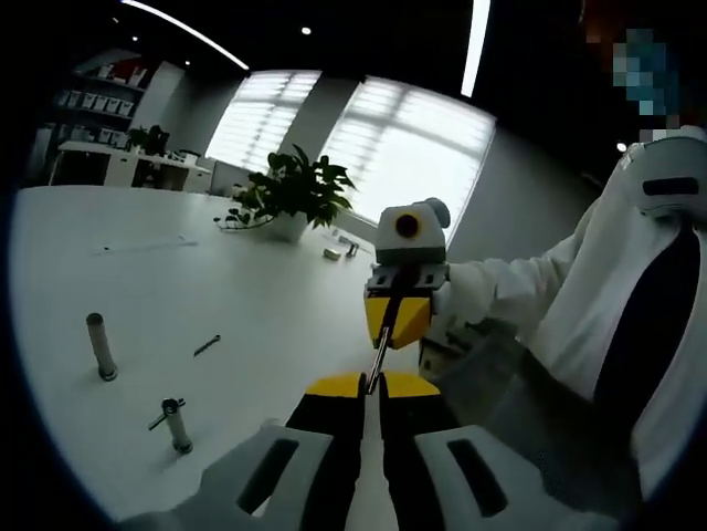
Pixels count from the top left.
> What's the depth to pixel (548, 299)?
29.3 centimetres
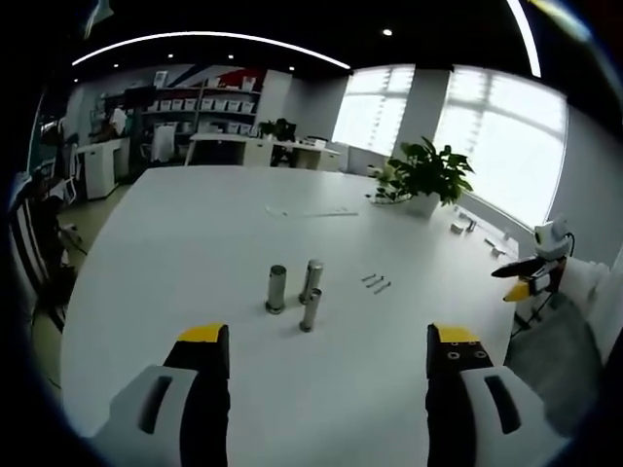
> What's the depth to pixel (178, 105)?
317.4 centimetres
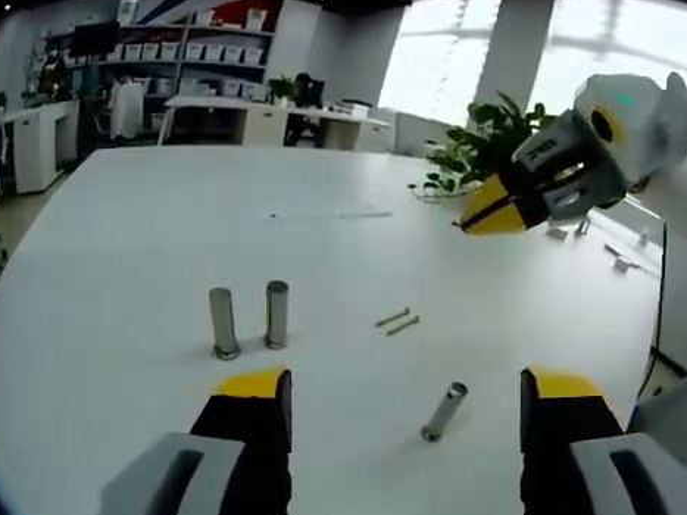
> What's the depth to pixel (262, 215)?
53.6 centimetres
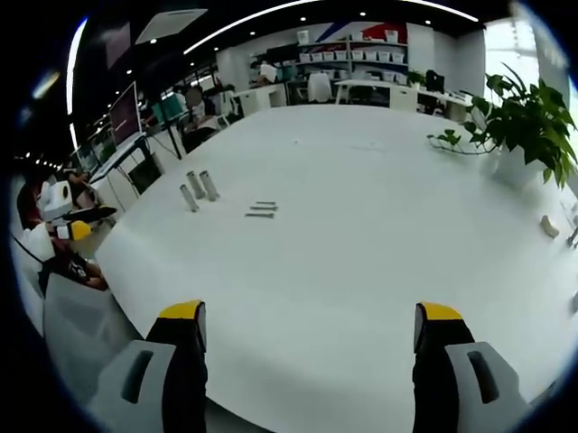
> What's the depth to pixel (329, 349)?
16.1 centimetres
